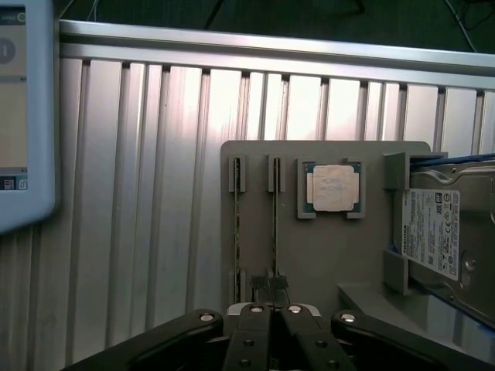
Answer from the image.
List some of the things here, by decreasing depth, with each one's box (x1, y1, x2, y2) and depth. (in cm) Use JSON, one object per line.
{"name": "gray plastic tray", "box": [221, 141, 430, 315], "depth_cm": 29.9}
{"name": "computer processor chip", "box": [305, 162, 360, 212], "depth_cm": 28.5}
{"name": "light blue tablet", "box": [0, 0, 58, 234], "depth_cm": 27.0}
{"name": "silver hard drive", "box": [401, 161, 495, 326], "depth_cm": 21.1}

